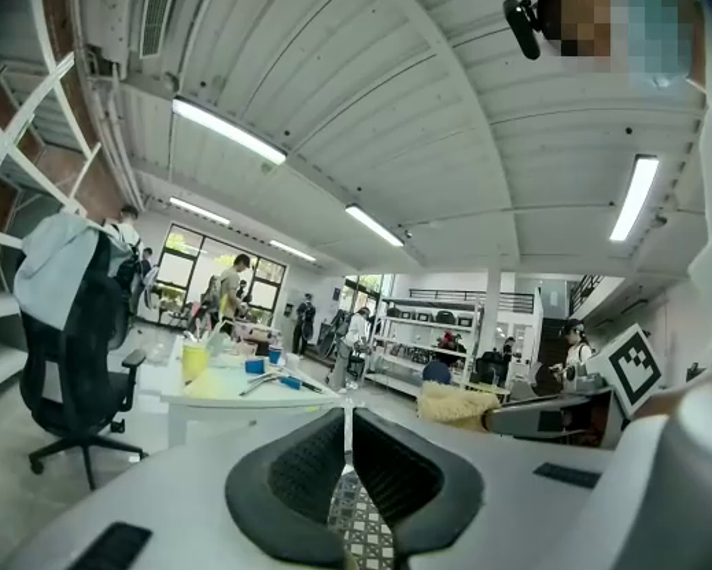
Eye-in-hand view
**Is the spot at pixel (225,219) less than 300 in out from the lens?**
yep

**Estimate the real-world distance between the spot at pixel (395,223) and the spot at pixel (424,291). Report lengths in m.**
about 2.63 m

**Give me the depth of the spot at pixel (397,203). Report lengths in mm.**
about 2884 mm

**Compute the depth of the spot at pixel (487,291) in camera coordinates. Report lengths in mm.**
about 3362 mm

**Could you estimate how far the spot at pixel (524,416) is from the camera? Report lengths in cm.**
about 14 cm

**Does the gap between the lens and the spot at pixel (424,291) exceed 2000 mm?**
yep

